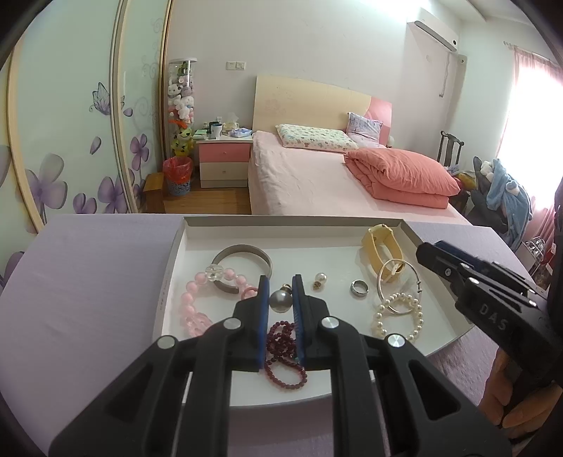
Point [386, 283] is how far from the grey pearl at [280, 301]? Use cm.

18.3 cm

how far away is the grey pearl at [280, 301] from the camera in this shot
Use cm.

11.9 cm

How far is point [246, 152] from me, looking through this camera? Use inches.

67.5 in

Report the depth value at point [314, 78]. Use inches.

66.8 in

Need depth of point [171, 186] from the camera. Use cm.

161.1 cm

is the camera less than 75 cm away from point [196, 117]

No

